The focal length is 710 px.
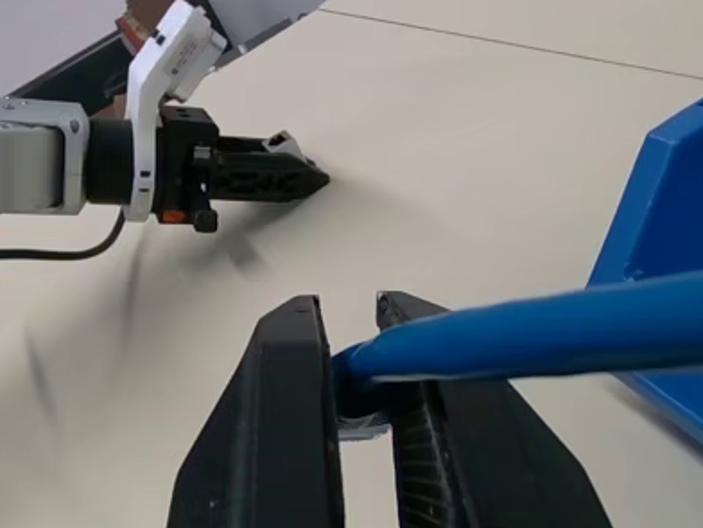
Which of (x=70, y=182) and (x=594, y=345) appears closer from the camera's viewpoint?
(x=594, y=345)

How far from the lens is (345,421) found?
8.7 centimetres

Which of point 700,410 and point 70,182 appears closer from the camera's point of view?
point 700,410

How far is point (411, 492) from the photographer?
0.076 metres

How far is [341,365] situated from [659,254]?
0.423 ft

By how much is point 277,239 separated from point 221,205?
0.074 metres

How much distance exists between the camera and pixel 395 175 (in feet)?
1.282

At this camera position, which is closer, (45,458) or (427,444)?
(427,444)

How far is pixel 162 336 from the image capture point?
361mm

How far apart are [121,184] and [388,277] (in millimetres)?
157

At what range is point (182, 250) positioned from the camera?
41.8cm

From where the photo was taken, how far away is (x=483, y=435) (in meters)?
0.069

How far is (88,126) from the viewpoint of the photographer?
364 millimetres

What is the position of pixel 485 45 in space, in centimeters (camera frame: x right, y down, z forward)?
(8.8, -14.5, 48.0)

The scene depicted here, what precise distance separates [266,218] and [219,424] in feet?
1.127

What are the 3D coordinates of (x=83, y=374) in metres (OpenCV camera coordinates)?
(-0.142, 0.059, 0.363)

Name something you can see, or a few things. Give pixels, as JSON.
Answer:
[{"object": "blue cable", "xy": [646, 308]}]

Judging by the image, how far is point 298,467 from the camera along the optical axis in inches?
2.45
